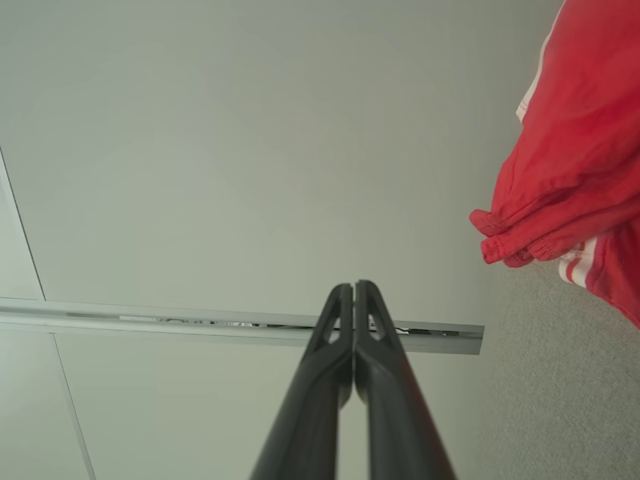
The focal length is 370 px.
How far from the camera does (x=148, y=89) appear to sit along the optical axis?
67.6cm

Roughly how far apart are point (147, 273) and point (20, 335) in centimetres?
32.4

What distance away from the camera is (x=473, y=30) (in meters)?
0.591

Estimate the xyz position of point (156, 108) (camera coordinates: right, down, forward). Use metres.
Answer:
(-0.282, -0.227, 0.682)

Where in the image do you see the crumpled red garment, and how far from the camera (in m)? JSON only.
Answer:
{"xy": [633, 145], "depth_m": 0.160}

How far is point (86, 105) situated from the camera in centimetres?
69.5

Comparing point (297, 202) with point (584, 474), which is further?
point (297, 202)

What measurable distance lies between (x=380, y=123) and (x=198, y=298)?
49.5cm

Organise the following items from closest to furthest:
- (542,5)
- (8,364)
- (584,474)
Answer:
(584,474) → (542,5) → (8,364)

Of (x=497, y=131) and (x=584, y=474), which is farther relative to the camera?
(x=497, y=131)

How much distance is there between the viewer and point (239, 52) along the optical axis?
2.098ft

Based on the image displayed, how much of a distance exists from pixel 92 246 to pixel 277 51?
1.699 ft

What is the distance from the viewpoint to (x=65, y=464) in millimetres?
884

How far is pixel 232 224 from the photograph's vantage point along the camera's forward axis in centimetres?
73.1

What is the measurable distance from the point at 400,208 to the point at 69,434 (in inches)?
35.59

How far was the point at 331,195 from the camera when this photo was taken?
694 mm

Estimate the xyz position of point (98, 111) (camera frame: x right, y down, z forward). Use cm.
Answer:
(-38.7, -22.4, 69.6)

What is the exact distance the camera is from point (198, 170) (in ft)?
2.318
